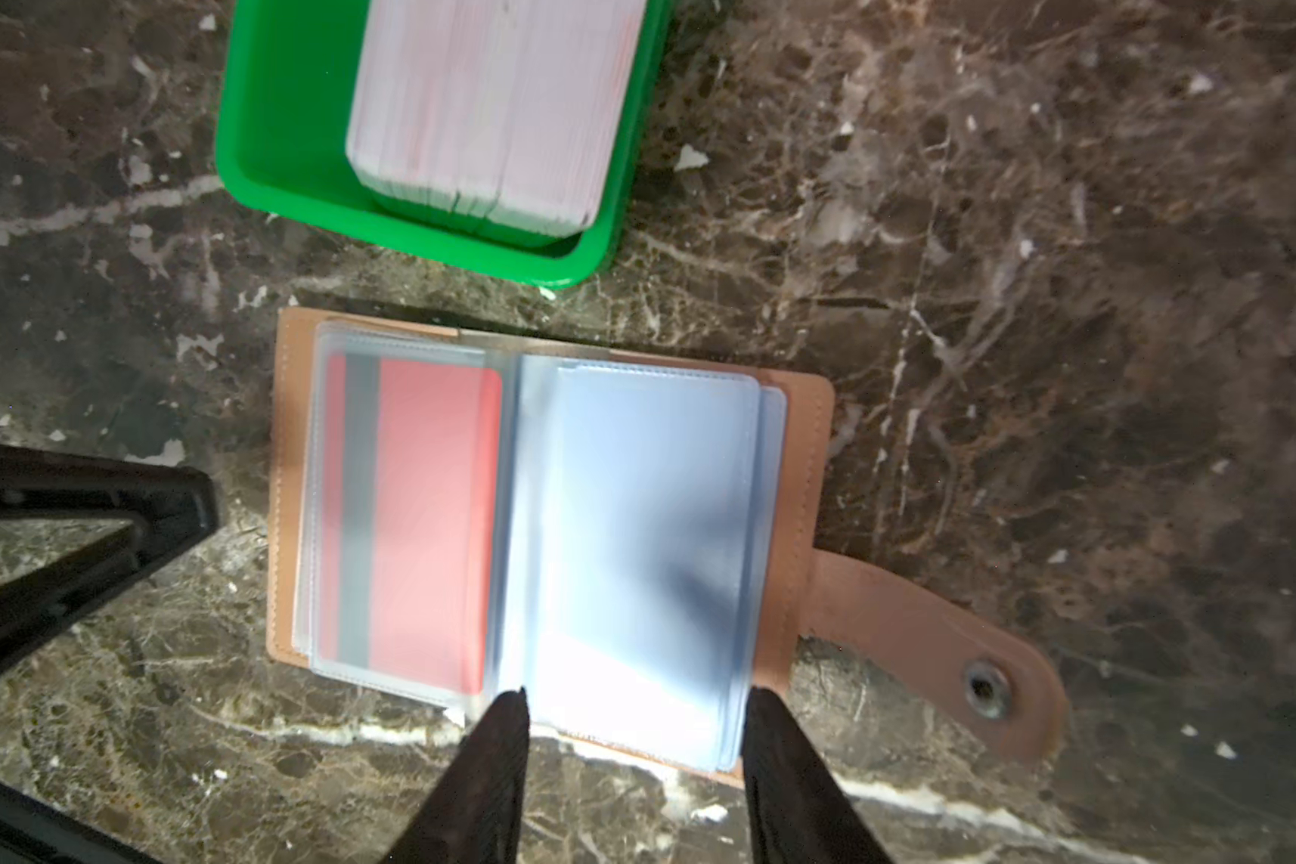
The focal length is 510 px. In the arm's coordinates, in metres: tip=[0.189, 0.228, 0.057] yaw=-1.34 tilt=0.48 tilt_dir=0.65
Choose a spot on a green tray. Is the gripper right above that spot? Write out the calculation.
Green tray: pixel (296, 40)
Going straight down, the gripper lands at: (662, 631)
Error right in the picture ≈ -0.079 m
Error up in the picture ≈ 0.130 m
Picture right, in the arm's axes = (cos(yaw), sin(yaw)) = (cos(-1.34), sin(-1.34)) = (0.229, -0.973)
Picture up, in the arm's axes = (-sin(yaw), cos(yaw)) = (0.973, 0.229)
Move = error right × picture right + error up × picture up = -0.079 × (0.229, -0.973) + 0.130 × (0.973, 0.229) = (0.108, 0.107) m
New position = tip + move = (0.189, 0.228) + (0.108, 0.107) = (0.297, 0.335) m
Length of the move = √(0.108² + 0.107²) = 0.152 m
Lined up (within 0.02 m)? 0.152 ≥ 0.02, so no
